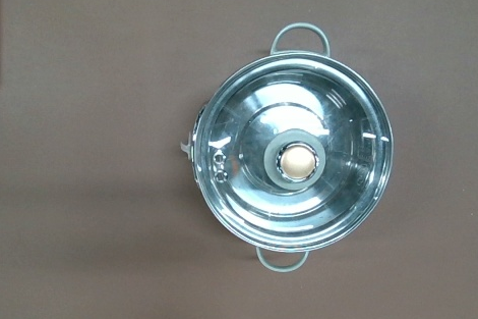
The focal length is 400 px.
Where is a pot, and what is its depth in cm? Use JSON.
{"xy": [289, 147], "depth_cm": 43.1}
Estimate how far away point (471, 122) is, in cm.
59.7
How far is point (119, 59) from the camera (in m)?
0.580
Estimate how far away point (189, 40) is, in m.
0.574
